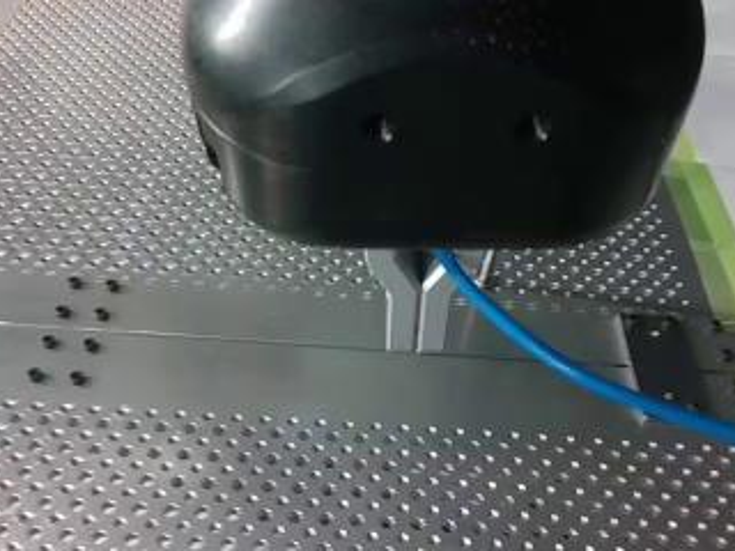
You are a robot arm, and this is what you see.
Need depth of the spot at <421, 508> from the camera.
(A) 9.2 inches (B) 18.0 inches (C) 4.7 inches
(B)
Need depth of the spot at <591, 244> from the camera.
(A) 51.0 inches (B) 103.2 inches (C) 25.2 inches
(C)
Need depth of the spot at <127, 260> from the camera.
(A) 15.2 inches (B) 9.9 inches (C) 6.5 inches (D) 23.2 inches
(D)
Need depth of the spot at <713, 513> from the camera.
(A) 37.8 inches (B) 18.6 inches
(B)
Need depth of the spot at <129, 86> from the camera.
(A) 29.9 inches (B) 47.4 inches
(A)
Need depth of the spot at <662, 274> from the camera.
(A) 24.4 inches (B) 73.2 inches (C) 42.3 inches
(A)
